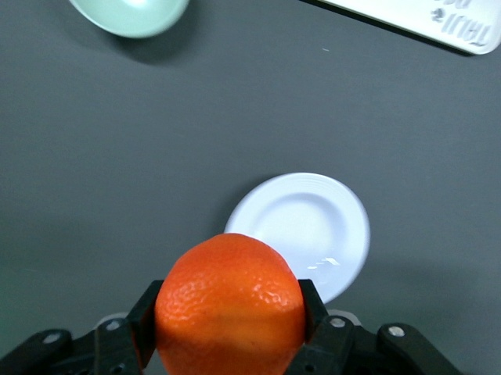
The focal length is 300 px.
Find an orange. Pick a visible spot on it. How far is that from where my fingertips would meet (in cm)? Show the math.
Where the fingertips would meet: at (233, 305), depth: about 16.4 cm
Orange: at (229, 305), depth: about 11.5 cm
Forward = object depth - fingertip depth = 11.5 - 16.4 = -4.9 cm
Right of the fingertips: about 0.2 cm
Down from the fingertips: about -1.9 cm
Straight-line distance = sqrt(forward^2 + right^2 + down^2) = sqrt((-4.9)^2 + 0.2^2 + (-1.9)^2) = 5.3 cm
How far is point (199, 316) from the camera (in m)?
0.11
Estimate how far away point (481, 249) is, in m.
0.56
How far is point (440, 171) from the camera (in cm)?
50.6
